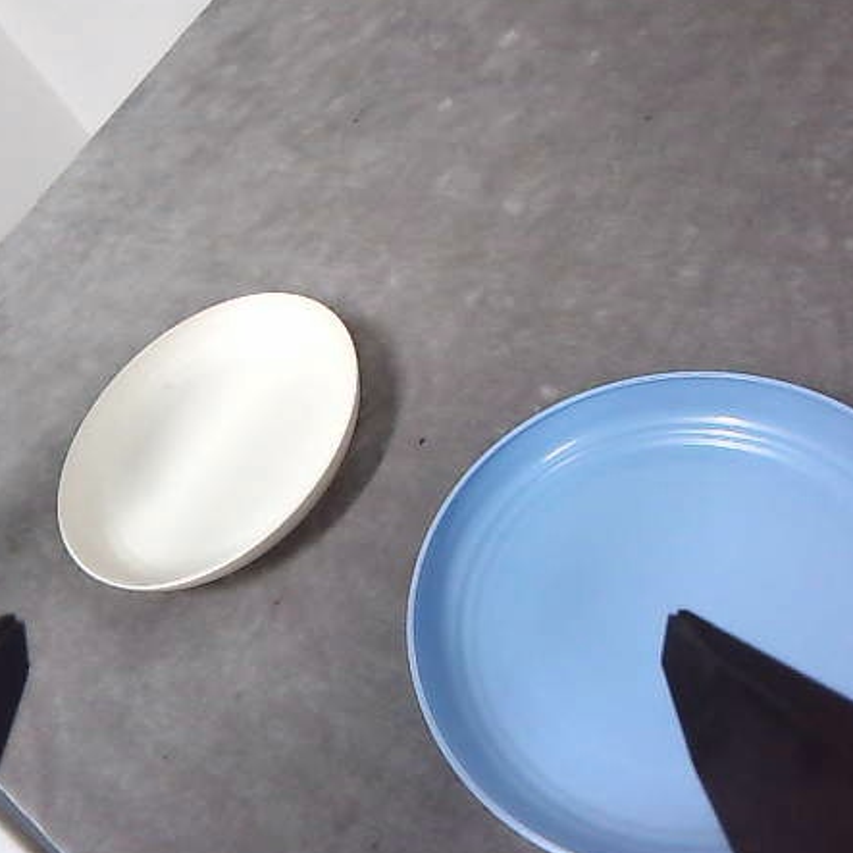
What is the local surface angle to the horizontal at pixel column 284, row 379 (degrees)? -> 13
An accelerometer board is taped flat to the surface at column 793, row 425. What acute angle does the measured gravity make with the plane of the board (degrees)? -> 47
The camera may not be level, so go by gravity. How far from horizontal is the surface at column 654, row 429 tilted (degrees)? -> 31
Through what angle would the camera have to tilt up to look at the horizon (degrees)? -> 48
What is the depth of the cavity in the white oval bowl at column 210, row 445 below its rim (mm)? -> 23
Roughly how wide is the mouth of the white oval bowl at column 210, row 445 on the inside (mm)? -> 190
